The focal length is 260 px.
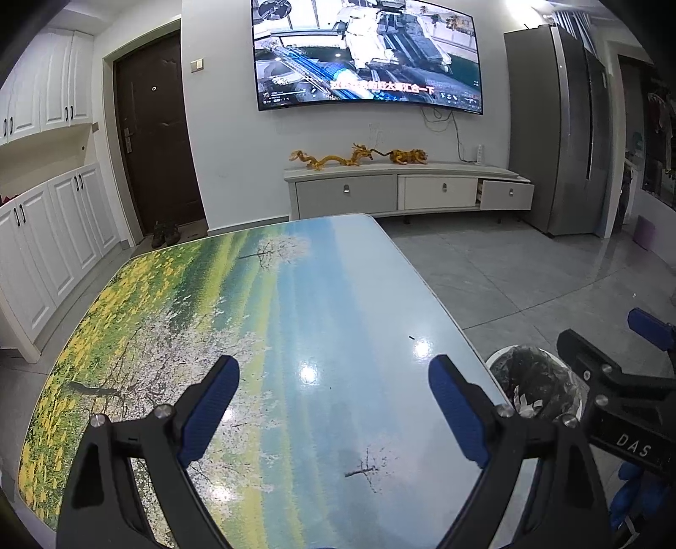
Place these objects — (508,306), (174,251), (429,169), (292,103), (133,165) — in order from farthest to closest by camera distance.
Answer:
(133,165), (429,169), (292,103), (508,306), (174,251)

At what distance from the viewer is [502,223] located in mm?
1653

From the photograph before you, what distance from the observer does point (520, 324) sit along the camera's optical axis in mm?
821

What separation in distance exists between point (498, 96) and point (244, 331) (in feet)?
7.725

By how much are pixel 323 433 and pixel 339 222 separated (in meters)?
0.407

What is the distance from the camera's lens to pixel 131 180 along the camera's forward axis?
1776 millimetres

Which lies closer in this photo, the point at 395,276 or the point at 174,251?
the point at 395,276

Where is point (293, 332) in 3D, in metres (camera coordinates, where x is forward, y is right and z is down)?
(0.266, -0.043, 0.050)

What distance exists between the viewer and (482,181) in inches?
56.40

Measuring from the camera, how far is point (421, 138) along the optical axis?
1511 millimetres

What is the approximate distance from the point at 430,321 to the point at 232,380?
0.216m

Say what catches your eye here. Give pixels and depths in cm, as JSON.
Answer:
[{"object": "table", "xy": [253, 321], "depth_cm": 28.3}]

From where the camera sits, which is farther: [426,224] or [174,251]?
[426,224]

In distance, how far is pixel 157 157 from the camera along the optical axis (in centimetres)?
173.4

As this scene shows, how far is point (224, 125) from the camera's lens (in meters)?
1.275

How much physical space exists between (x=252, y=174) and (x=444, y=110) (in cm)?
140.5

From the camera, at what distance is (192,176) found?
75.06 inches

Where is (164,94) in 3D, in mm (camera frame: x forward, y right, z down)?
(1428, -1485, -1664)
